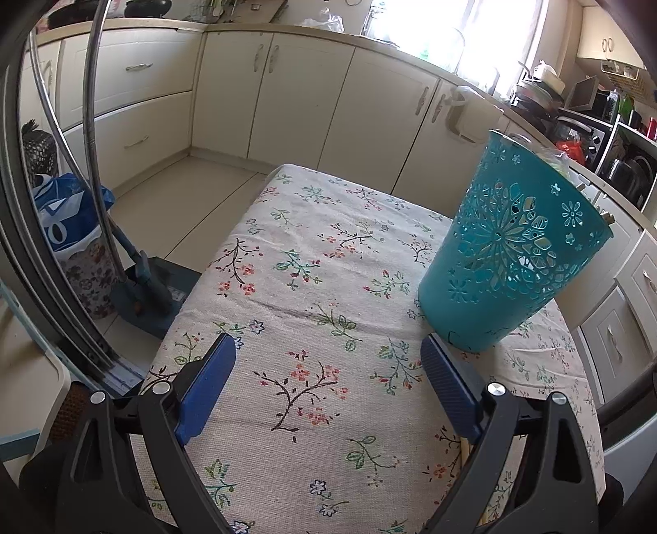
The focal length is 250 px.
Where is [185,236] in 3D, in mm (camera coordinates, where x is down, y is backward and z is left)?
(-107, -791, 499)

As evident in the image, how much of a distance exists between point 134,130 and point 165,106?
205 mm

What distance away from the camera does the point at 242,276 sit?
18.1cm

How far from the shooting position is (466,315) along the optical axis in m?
0.17

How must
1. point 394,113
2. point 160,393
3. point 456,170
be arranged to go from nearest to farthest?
1. point 160,393
2. point 394,113
3. point 456,170

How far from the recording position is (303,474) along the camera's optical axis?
97mm

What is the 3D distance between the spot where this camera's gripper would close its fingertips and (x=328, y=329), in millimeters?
43

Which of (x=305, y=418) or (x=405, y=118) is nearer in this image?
(x=305, y=418)

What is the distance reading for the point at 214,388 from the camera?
8.5cm

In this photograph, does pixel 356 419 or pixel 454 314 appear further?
pixel 454 314

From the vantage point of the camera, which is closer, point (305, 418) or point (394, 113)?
point (305, 418)

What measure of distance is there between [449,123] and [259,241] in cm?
103.6

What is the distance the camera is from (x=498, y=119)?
2.266 ft

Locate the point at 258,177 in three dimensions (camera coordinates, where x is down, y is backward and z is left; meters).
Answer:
(-0.459, -1.204, 0.348)

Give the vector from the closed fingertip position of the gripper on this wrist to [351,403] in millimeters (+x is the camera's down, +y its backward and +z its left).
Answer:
(47, -5, -15)

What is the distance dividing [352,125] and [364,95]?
0.497 ft

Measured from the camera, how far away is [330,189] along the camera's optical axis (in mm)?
322

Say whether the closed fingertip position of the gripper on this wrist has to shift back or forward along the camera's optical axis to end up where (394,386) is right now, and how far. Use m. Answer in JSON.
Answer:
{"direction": "forward", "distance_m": 0.022}

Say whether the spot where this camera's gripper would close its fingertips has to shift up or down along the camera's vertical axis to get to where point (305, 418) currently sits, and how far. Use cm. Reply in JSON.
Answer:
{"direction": "down", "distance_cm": 4.9}

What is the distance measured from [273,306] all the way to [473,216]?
0.15 m

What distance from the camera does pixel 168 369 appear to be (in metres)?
0.12

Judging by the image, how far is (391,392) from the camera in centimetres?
14.8

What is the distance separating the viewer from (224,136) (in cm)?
110.1

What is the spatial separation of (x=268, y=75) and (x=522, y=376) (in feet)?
4.18

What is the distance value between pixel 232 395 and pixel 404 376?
0.374 feet

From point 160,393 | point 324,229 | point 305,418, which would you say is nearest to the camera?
point 160,393

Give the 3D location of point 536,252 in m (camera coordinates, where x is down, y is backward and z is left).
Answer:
(-0.009, -0.116, -0.130)
